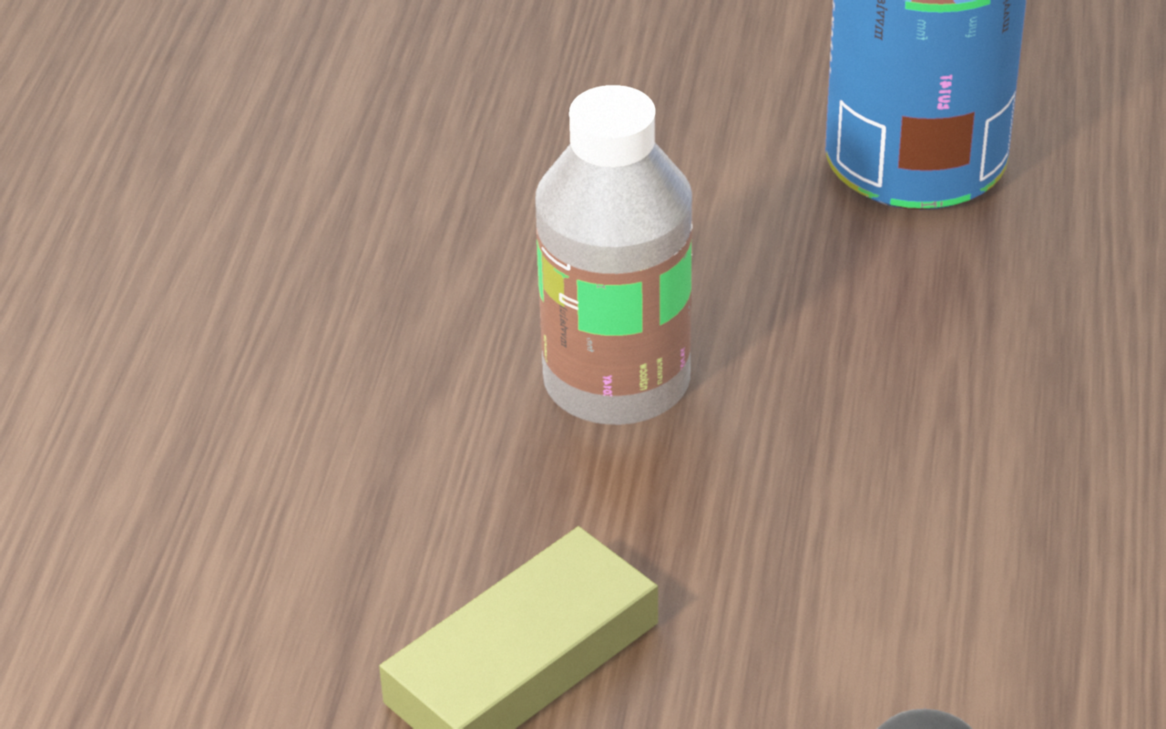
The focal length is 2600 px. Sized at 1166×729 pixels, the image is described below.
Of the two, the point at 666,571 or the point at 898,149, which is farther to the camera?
the point at 898,149

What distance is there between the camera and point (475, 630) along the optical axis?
0.88 m

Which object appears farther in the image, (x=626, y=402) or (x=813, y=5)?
(x=813, y=5)

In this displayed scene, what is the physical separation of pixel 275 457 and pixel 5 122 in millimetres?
250

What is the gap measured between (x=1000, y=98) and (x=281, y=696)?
1.251ft

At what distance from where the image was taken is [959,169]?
41.59 inches

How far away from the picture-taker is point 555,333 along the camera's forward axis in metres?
0.97

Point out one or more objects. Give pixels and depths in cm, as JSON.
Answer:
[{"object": "bottle", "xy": [615, 265], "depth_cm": 93.2}]

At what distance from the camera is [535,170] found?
1.10 m

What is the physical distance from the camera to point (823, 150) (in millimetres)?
1106

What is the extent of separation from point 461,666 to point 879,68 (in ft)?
1.02

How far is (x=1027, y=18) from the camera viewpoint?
117.3cm

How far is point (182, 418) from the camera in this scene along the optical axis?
39.11 inches

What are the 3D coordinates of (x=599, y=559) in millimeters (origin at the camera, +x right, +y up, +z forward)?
(6, -68, 906)

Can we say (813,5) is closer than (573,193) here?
No

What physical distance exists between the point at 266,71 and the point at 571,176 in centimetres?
27.3

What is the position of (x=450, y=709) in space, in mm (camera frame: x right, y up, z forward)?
(-44, -114, 859)

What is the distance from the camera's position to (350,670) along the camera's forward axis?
35.40 inches
